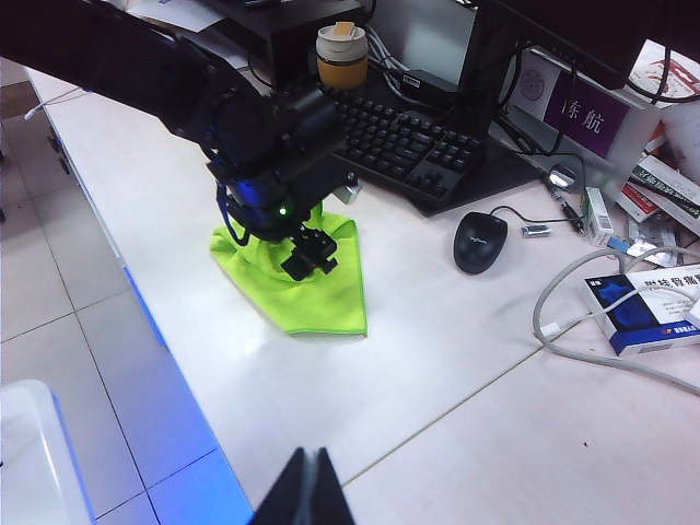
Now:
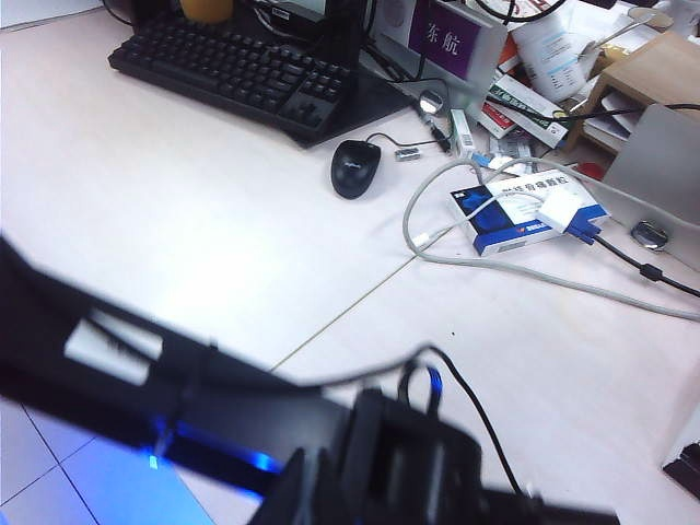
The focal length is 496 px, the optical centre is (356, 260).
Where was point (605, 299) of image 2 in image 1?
out of view
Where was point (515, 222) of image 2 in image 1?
[661, 321]
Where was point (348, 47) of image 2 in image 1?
[479, 118]
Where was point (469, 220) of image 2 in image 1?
[607, 313]
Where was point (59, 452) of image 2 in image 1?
[149, 480]
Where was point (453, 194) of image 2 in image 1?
[588, 281]
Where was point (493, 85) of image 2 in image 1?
[637, 166]
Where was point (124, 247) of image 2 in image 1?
[247, 304]
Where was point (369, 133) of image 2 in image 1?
[494, 206]
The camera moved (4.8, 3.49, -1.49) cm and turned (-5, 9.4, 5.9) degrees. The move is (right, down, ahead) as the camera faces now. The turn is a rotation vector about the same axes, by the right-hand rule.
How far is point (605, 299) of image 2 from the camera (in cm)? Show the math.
Same point in image 1: out of view, so can't triangulate
Depth by eye ≈ 59.0 cm
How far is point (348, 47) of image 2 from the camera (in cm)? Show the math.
Same point in image 1: (479, 118)
Lens distortion: small
With the camera's turn undone = (479, 118) rotated by (5, -9.4, -5.9) degrees = (380, 66)
Disparity in x = 380 - 348 = 32 px
Pixels from centre = 380 - 356 = 24 px
Depth = (focal length * move right - pixels from centre * move ahead) / disparity = (496 * 4.8 - 24 * (-1.49)) / 32 = (2380.8 - (-35.76)) / 32 = 2416.56 / 32 = 75.5 cm
